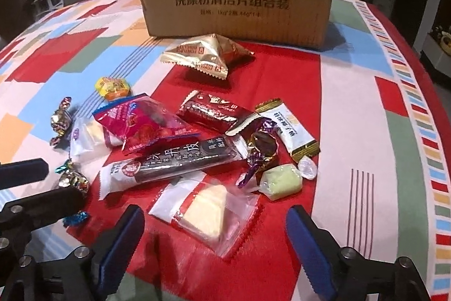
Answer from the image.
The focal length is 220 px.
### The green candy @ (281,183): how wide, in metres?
0.020 m

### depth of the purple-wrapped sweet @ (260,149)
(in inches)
5.4 in

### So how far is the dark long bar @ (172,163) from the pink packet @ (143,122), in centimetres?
3.7 cm

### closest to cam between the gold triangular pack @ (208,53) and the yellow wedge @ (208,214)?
The yellow wedge

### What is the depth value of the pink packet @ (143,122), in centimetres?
14.8 cm

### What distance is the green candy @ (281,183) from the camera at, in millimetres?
131 mm

